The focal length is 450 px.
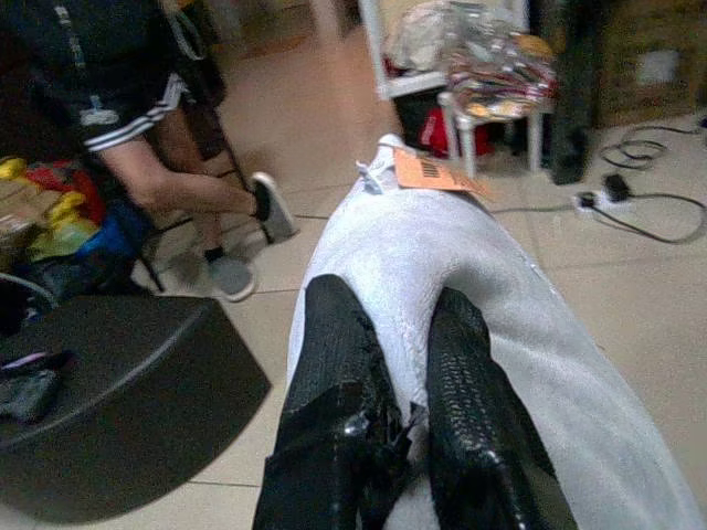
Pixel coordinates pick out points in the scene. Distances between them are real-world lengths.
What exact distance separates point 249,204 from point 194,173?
0.172m

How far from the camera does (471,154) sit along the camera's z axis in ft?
4.363

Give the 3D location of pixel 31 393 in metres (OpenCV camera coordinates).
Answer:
(-0.567, 0.236, 0.792)

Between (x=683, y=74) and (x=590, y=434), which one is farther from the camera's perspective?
(x=683, y=74)

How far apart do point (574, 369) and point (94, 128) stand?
114.2cm

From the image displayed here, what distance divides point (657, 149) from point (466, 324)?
60.17 inches

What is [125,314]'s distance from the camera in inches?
36.20

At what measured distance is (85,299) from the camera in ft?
3.258

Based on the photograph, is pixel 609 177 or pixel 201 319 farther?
pixel 609 177

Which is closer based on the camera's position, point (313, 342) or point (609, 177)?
point (313, 342)

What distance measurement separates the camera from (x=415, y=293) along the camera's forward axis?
0.077 meters

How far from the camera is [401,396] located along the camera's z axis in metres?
0.066

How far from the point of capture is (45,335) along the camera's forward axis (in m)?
0.951

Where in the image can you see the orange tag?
(435, 178)

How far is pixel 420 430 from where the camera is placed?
0.217 ft

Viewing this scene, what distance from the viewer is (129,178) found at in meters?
1.036

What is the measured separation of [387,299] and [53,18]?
3.692 ft

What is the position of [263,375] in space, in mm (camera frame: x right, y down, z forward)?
(-207, 268, 1035)
